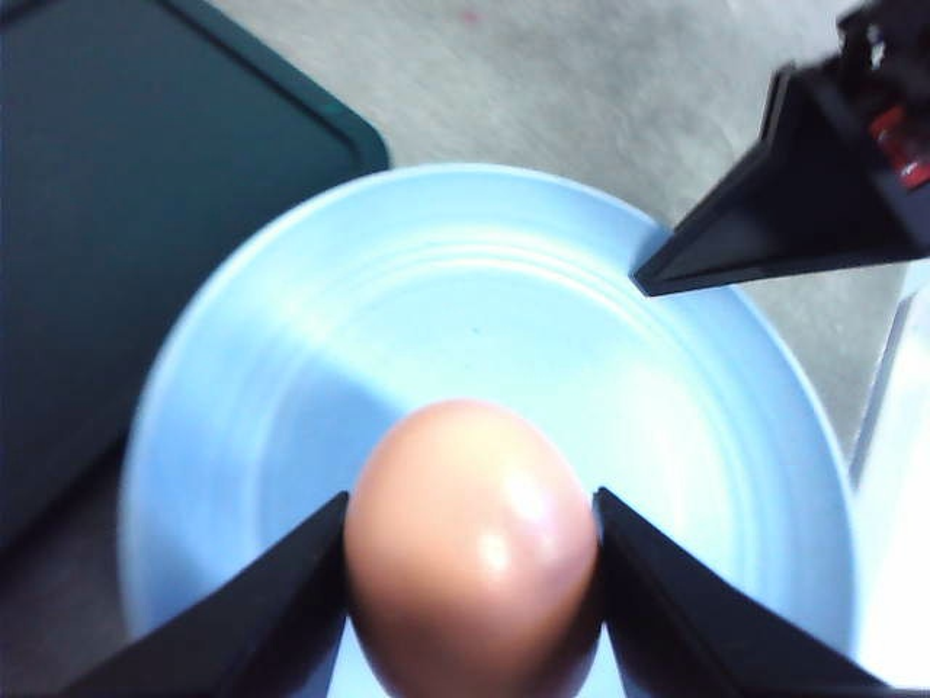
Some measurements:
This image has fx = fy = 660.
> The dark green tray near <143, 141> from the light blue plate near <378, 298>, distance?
11 centimeters.
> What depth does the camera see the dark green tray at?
25 centimeters.
